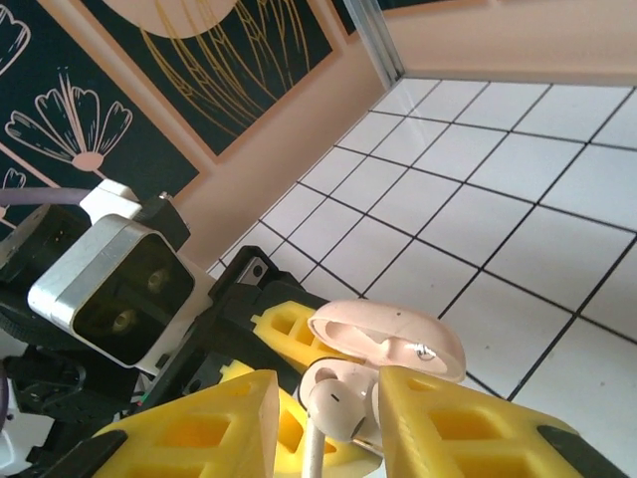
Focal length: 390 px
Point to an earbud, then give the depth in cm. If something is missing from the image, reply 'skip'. <338, 398>, 12 cm
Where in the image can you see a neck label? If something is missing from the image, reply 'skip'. skip
